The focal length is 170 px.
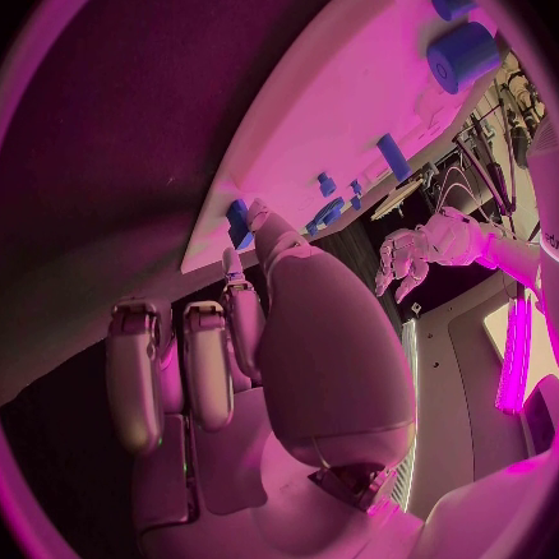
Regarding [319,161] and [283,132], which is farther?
[319,161]

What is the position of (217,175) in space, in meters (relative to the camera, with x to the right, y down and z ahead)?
(-0.036, -0.049, 0.090)

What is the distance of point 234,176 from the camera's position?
8.7 cm

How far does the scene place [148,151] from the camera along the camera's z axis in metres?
0.052

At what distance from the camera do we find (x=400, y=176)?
12.1 centimetres

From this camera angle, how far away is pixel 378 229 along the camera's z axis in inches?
85.91

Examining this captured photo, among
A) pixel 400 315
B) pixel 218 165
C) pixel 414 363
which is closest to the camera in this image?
pixel 218 165

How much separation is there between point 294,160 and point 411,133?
0.700 ft

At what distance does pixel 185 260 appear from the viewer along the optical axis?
15.7 centimetres

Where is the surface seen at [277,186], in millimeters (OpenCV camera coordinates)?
(-1, -54, 119)

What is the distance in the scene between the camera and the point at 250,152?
3.01 inches

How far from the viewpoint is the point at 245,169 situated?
0.083 metres

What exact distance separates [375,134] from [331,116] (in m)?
0.074

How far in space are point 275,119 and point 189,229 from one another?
3.67 inches

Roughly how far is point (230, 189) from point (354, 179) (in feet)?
0.668

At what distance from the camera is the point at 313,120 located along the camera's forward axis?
7.1 cm

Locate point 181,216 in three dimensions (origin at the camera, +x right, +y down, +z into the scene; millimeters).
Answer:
(-66, -35, 103)

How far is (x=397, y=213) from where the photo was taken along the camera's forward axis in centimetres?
201.0

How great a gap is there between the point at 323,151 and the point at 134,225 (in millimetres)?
127

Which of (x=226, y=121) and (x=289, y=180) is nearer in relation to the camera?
(x=226, y=121)

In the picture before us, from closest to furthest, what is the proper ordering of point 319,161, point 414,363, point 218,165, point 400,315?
point 218,165 → point 319,161 → point 414,363 → point 400,315

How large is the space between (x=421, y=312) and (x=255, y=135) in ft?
10.985

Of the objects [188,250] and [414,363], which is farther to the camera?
[414,363]
